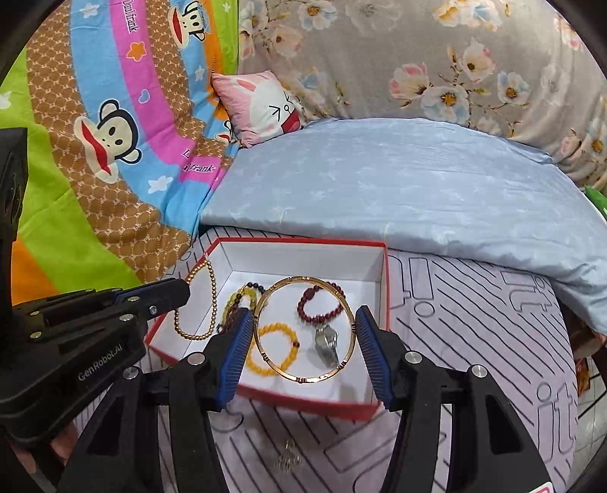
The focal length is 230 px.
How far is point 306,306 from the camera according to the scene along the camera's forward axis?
284mm

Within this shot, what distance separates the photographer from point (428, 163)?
51.1 cm

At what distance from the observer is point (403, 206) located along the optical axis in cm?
36.6

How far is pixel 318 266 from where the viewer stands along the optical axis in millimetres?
306

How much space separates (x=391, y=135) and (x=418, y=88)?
304 millimetres

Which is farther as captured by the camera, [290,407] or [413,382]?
[290,407]

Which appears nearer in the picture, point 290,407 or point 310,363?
point 290,407

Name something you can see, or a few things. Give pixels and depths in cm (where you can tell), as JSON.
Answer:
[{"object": "dark red bead bracelet", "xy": [321, 302]}, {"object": "yellow-and-dark bead strand", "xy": [243, 298]}, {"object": "silver watch", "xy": [327, 343], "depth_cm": 22.9}, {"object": "small silver trinket", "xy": [288, 457], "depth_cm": 15.2}, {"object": "gold bead chain", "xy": [197, 303]}, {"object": "gold bangle", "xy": [305, 328]}]

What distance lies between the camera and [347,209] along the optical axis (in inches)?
15.00

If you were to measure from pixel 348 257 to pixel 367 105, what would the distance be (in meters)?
0.899

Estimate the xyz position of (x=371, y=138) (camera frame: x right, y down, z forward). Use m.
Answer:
(0.230, -0.401, 0.712)

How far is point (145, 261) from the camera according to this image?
402 millimetres

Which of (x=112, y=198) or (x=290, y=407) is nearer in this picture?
(x=290, y=407)

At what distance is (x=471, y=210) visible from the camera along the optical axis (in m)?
0.339

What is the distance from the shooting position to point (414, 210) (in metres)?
0.354

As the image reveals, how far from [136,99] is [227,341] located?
0.649m

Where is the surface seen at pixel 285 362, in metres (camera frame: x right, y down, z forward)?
(-0.020, 0.111, 0.228)

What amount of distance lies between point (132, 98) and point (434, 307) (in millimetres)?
751
